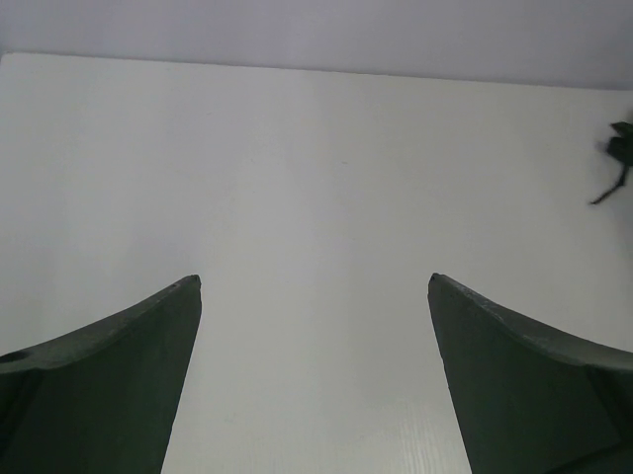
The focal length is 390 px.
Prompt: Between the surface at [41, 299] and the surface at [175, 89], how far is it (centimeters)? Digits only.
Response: 31.5

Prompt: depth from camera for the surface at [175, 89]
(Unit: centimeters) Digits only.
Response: 52.6

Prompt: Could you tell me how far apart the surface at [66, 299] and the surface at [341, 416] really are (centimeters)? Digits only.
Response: 29.3

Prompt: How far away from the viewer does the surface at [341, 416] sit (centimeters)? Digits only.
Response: 36.9

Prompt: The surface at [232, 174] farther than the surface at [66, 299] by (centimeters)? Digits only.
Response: 9.8

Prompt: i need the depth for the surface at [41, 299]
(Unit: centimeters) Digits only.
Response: 37.5

